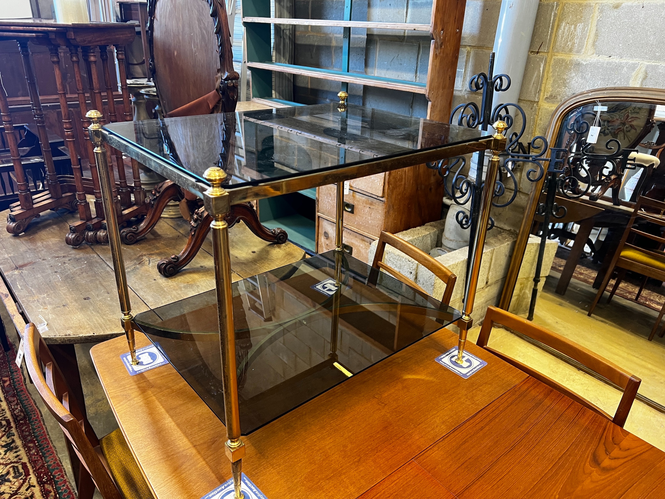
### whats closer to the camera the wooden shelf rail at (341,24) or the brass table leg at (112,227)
brass table leg

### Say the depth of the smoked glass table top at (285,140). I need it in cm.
134

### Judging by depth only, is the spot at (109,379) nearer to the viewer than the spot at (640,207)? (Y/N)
Y

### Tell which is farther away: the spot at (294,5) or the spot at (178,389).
spot at (294,5)

